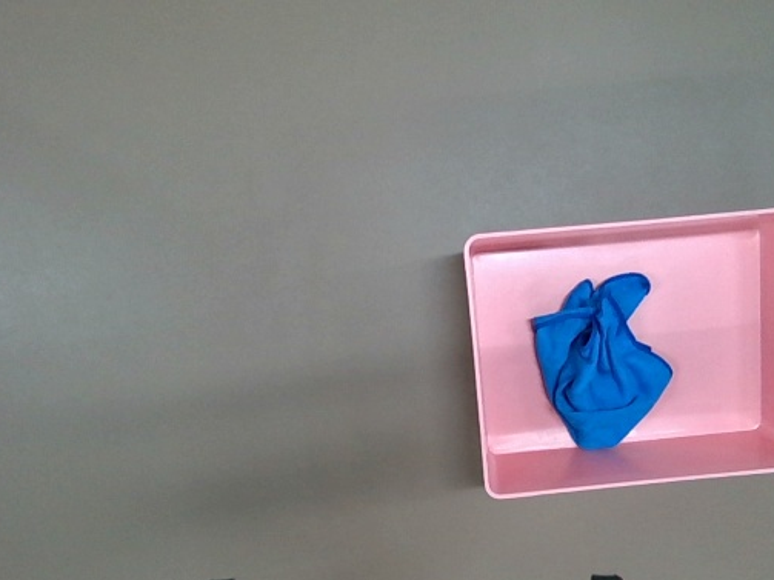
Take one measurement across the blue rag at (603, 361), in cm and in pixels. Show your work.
Actual span ≈ 16.5 cm
Edges: (583, 282), (623, 437)
Span in the image = √((623 - 583)² + (437 - 282)²) = 160 px
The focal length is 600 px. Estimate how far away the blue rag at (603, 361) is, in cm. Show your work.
Depth = focal length · actual span / span in the image = 600 · 16.5 / 160 = 61.9 cm
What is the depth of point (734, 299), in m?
0.620
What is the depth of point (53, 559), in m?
0.658
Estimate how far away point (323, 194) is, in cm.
59.5
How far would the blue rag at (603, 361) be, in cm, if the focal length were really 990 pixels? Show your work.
Depth = focal length · actual span / span in the image = 990 · 16.5 / 160 = 102.1 cm
